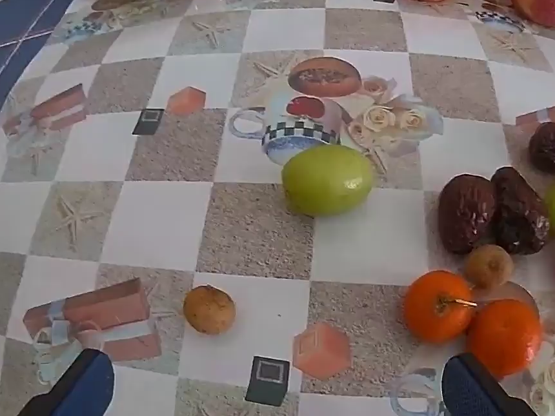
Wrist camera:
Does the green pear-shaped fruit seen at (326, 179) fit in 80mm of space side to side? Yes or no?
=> Yes.
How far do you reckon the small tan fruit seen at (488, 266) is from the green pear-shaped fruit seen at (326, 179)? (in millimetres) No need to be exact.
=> About 99mm.
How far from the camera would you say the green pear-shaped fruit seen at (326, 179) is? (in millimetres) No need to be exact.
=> About 207mm.
